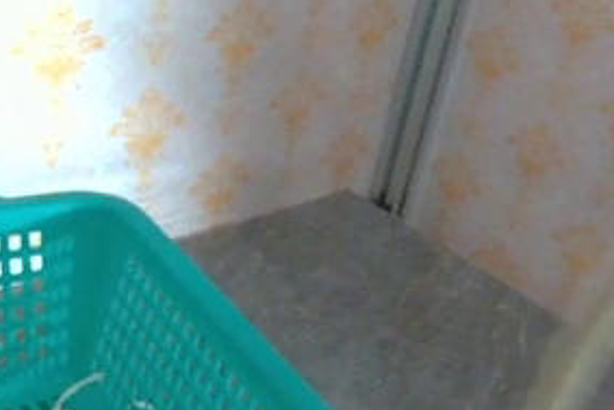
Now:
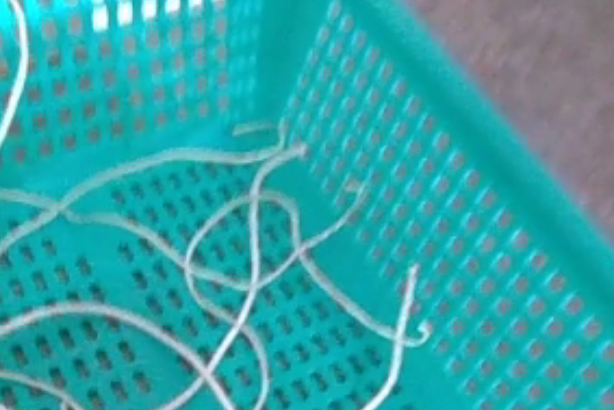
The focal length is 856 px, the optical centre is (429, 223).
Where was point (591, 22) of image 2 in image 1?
[377, 274]
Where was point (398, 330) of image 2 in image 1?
out of view
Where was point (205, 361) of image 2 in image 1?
out of view
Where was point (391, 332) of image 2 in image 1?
out of view
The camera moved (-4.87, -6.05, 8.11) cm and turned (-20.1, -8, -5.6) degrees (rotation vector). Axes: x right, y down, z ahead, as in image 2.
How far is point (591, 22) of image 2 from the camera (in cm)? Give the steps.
Match in image 1: (377, 274)
Lens distortion: small
Corrected for the turn = (377, 274) rotated by (20.1, 8, 5.6) degrees = (508, -33)
Shift in x = 508 - 591 = -83 px
Pixels from centre = 508 - 429 = 79 px
Depth = (focal length · move right - pixels from centre · move ahead) / shift = (856 · (-4.87) - 79 · 8.11) / (-83) = (-4168.72 - 640.69) / (-83) = -4809.41 / (-83) = 57.9 cm
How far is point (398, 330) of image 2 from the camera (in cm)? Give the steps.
Match in image 1: out of view, so can't triangulate
Depth by eye ≈ 34.7 cm
